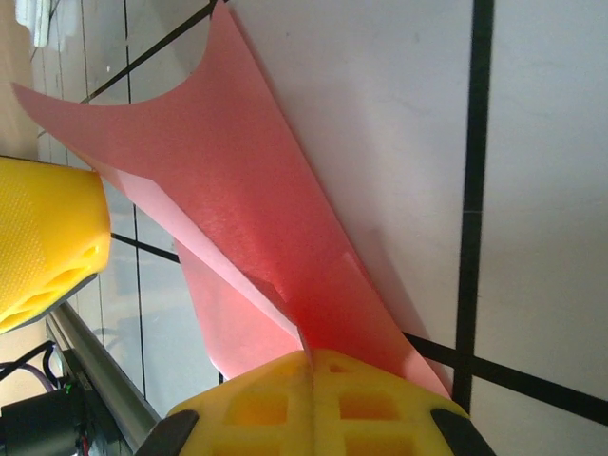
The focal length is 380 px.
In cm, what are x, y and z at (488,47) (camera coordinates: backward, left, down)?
(-6.6, -3.3, -3.3)

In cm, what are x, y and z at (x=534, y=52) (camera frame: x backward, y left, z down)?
(-6.1, -3.8, -2.9)

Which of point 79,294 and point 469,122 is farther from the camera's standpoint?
point 79,294

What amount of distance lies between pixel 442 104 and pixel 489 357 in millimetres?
50

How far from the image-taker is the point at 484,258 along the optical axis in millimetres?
70

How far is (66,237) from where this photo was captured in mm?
90

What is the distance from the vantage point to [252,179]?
0.110m

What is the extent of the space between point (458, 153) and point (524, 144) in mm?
12

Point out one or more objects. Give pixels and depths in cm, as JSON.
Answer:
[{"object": "sheet", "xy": [228, 189], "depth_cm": 11.1}]

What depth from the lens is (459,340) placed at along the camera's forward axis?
0.246 ft

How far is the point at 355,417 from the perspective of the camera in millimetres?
72

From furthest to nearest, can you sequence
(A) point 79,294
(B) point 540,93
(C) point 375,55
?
(A) point 79,294
(C) point 375,55
(B) point 540,93

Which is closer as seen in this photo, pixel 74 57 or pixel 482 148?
pixel 482 148

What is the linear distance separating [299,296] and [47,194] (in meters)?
0.067

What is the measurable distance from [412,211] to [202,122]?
0.073 meters

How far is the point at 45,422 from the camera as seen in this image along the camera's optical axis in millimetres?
326

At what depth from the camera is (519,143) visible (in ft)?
0.209

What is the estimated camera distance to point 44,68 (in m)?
0.428
